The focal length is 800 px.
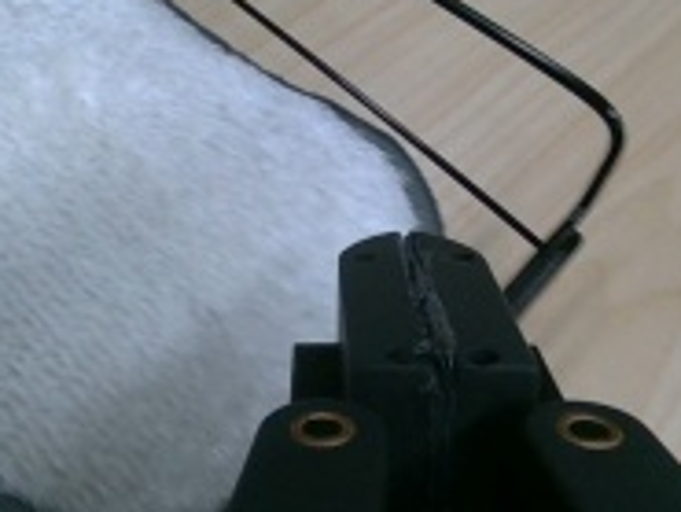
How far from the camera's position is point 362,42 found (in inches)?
9.41

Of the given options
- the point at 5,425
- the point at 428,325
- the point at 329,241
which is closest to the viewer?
the point at 428,325

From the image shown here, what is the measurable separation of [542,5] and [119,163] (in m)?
0.172

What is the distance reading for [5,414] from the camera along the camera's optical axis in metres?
0.123

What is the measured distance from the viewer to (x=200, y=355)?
13.0 cm

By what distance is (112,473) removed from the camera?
4.78 inches

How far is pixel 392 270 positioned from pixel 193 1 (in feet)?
0.542

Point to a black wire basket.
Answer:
[587,104]

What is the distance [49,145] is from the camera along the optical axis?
0.141m

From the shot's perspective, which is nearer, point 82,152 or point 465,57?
point 82,152

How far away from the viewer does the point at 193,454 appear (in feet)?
0.407

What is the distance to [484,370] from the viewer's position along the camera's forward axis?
3.03 inches

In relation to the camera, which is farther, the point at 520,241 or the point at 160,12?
the point at 520,241

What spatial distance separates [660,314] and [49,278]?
0.502 ft

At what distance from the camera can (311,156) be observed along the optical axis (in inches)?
5.92

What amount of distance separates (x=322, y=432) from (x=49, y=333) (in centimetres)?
7.2

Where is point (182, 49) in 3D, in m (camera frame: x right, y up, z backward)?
(-0.032, 0.041, -0.158)

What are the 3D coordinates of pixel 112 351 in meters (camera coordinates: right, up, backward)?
(-0.037, -0.015, -0.128)
